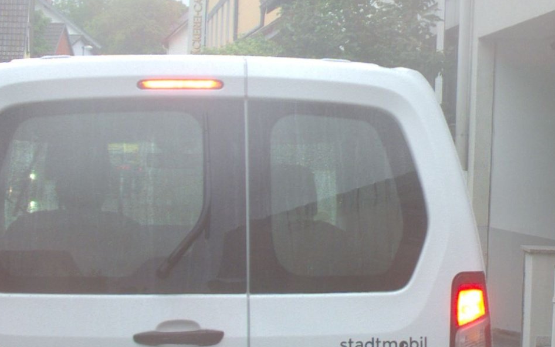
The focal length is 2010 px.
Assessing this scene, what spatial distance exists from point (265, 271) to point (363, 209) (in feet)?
1.08

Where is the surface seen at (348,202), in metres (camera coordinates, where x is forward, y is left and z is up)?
(5.59, -0.20, -0.08)

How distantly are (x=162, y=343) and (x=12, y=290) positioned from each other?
432mm

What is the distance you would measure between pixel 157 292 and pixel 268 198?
0.40m

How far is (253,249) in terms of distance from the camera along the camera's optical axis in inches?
219

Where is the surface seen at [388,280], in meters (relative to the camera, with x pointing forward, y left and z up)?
(5.65, -0.31, -0.30)

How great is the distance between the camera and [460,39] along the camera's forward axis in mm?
22607

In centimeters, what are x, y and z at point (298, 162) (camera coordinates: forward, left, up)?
(558, -6, 3)

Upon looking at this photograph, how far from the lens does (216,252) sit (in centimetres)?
554

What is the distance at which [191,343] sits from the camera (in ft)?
18.0

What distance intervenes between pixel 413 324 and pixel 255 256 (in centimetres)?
48

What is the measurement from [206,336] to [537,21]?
38.3 ft

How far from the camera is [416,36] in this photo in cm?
2038

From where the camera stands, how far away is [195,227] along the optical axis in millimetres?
5576

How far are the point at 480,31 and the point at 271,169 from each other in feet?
47.4

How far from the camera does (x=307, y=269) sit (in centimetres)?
554

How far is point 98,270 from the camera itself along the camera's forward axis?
5495 mm

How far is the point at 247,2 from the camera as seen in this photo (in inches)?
2378
